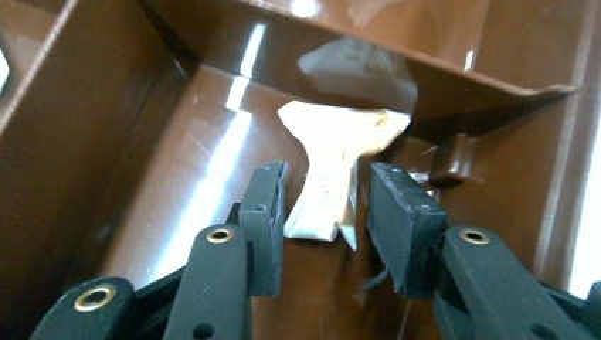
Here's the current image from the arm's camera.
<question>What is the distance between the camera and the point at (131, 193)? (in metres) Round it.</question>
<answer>0.12 m</answer>
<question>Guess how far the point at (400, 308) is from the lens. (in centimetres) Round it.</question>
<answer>11 cm</answer>
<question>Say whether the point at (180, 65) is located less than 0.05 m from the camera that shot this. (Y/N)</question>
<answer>N</answer>
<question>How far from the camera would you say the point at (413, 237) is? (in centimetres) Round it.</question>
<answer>7 cm</answer>
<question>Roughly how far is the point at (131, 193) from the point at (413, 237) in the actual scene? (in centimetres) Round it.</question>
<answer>10 cm</answer>
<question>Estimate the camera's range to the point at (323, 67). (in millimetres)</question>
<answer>99 mm</answer>
